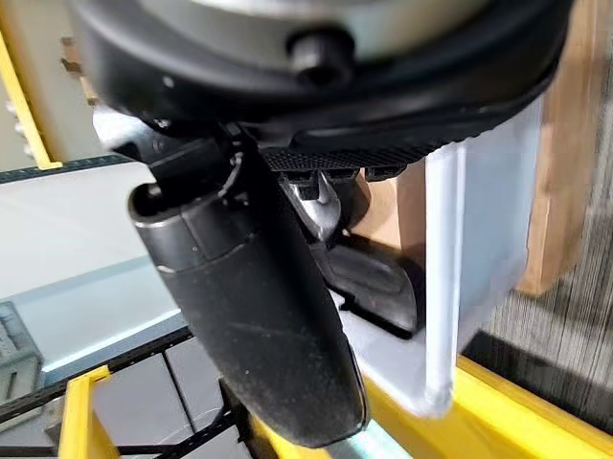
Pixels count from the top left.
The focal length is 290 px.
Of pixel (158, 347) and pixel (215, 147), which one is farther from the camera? Pixel (158, 347), I'd say.
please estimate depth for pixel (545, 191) Depth: 46.0 centimeters.
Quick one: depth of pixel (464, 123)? That's 6.1 centimeters.
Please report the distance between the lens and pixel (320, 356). The depth is 7.6 centimeters.
